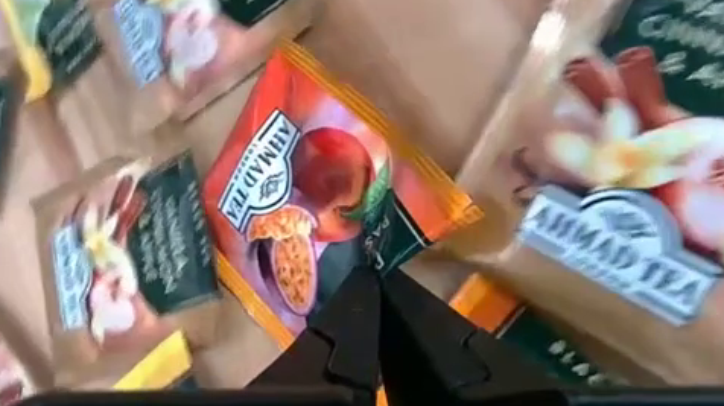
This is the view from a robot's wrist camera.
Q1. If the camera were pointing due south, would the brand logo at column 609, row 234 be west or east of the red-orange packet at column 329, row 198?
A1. west

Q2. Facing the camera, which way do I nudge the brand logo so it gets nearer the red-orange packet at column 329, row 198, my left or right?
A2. right

